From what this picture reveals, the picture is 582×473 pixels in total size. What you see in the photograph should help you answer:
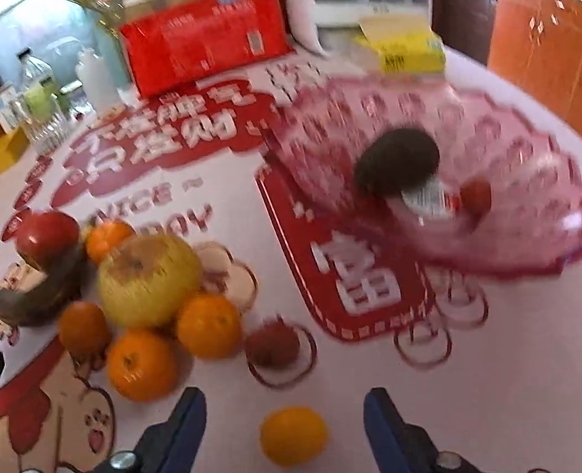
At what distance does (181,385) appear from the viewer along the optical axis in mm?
191

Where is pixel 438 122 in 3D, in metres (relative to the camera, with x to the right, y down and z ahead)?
(0.154, -0.127, 0.323)

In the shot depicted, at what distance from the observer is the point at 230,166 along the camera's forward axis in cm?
34.5

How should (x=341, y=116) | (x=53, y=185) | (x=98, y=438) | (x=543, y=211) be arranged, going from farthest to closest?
(x=53, y=185) > (x=341, y=116) > (x=543, y=211) > (x=98, y=438)

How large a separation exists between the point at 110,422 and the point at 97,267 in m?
0.144

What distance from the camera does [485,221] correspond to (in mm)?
260

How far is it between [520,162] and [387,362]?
0.237 metres

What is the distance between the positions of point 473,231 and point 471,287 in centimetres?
5.7

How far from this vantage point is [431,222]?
0.868 ft

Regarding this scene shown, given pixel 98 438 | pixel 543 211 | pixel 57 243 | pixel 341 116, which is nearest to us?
pixel 98 438

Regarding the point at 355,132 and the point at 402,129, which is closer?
the point at 402,129

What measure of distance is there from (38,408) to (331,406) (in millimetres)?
222

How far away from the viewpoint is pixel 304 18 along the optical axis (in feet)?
1.699

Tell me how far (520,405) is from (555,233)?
0.414 ft

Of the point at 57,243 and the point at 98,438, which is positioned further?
the point at 57,243

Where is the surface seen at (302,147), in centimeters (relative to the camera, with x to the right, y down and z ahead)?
(0.9, -7.3, 26.9)

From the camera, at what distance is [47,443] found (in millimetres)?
161

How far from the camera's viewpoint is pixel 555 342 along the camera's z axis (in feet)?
0.605

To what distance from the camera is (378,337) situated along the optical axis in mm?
204

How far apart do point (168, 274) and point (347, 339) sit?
118 millimetres

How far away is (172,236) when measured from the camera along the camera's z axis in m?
0.209

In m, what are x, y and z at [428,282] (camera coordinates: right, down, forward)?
(0.099, 0.030, 0.229)
